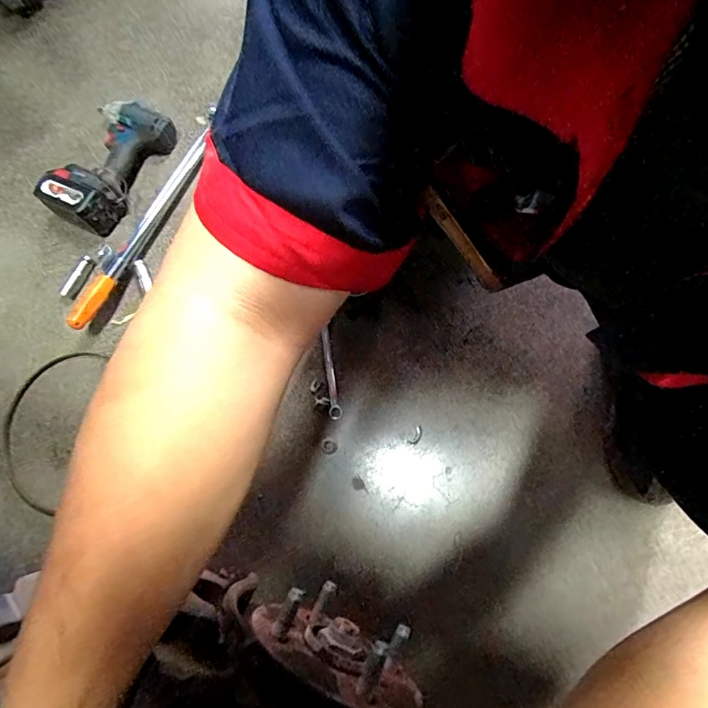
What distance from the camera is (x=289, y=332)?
25.0 centimetres

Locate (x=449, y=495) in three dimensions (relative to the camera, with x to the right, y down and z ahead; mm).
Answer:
(145, 215, 684)

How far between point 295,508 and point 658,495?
1.699 feet

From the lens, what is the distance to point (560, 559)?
64.4 cm

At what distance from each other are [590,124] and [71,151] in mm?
948

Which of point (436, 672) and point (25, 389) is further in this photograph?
point (25, 389)

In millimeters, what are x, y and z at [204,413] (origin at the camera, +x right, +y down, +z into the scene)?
(-73, 29, 219)

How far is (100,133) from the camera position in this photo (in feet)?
2.855

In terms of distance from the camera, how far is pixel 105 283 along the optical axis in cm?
71.5

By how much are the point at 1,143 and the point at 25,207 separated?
0.130 meters

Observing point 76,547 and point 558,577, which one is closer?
point 76,547

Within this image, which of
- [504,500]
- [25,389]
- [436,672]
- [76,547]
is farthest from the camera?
[25,389]

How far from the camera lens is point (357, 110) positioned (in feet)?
0.602

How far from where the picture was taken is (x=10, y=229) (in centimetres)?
82.6

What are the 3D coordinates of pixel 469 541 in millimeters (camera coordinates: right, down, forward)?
(170, 275, 664)

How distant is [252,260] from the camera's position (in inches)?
8.49

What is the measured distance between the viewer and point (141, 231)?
76.6 centimetres

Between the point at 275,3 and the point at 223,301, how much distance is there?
0.403ft

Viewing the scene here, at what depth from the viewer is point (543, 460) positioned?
2.237 ft

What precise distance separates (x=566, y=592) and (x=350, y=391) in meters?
0.417

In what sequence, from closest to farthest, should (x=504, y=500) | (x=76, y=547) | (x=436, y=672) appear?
(x=76, y=547), (x=436, y=672), (x=504, y=500)

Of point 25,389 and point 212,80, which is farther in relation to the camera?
point 212,80

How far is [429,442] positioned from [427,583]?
0.201 m
